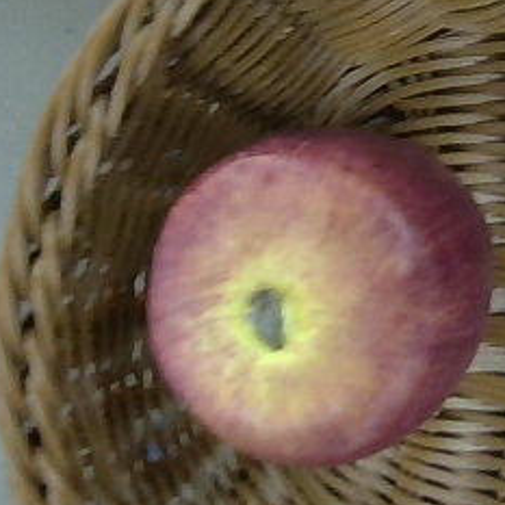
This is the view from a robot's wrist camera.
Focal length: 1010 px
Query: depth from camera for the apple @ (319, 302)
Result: about 20.1cm
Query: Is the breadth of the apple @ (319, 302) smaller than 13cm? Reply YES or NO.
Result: YES
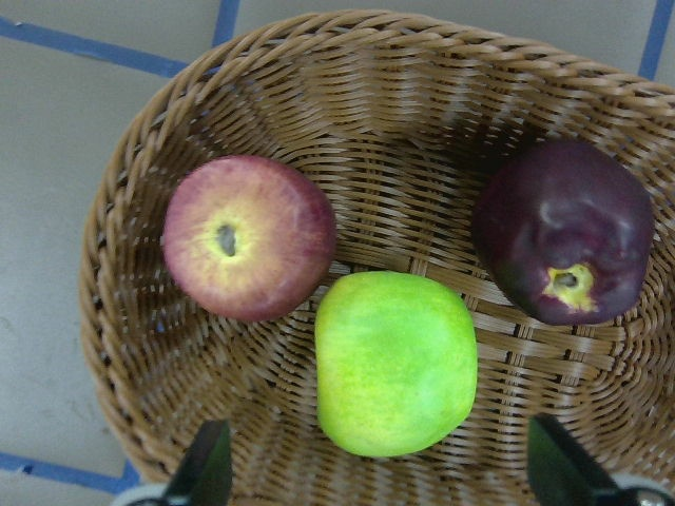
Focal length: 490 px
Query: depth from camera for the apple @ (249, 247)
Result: about 19.3cm
